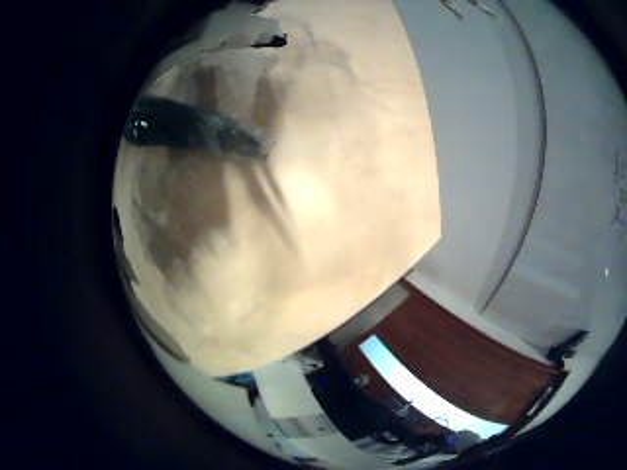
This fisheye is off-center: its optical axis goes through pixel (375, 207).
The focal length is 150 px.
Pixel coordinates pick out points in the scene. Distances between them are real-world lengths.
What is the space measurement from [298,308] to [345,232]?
0.088m

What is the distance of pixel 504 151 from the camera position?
1.276 ft

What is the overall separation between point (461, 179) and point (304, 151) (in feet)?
2.184

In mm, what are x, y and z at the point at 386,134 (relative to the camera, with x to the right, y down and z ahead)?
(10, -64, 120)

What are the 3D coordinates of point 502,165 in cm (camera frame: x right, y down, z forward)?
(46.1, -15.2, 41.7)

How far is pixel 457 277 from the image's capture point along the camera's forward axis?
91.8 cm

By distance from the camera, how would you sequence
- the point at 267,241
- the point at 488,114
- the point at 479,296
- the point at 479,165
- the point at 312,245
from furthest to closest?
the point at 479,296
the point at 479,165
the point at 488,114
the point at 312,245
the point at 267,241

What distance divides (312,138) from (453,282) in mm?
1279

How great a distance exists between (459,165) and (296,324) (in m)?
0.699

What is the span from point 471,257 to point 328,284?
2.914ft

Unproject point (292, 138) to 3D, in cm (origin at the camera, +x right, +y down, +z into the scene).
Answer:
(-5.3, -4.4, 8.0)

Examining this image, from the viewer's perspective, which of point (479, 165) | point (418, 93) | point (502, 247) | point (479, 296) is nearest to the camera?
point (418, 93)

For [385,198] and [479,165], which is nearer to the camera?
[385,198]

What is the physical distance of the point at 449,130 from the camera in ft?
1.706

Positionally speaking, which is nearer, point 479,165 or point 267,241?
point 267,241

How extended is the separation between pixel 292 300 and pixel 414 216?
0.154m

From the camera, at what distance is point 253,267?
0.081 meters

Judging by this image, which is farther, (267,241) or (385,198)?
(385,198)

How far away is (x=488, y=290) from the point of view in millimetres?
709

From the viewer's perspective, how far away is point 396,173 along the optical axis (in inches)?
5.43

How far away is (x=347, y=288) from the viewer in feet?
0.456

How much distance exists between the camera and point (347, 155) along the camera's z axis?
0.105m

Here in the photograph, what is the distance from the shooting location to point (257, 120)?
6.3cm
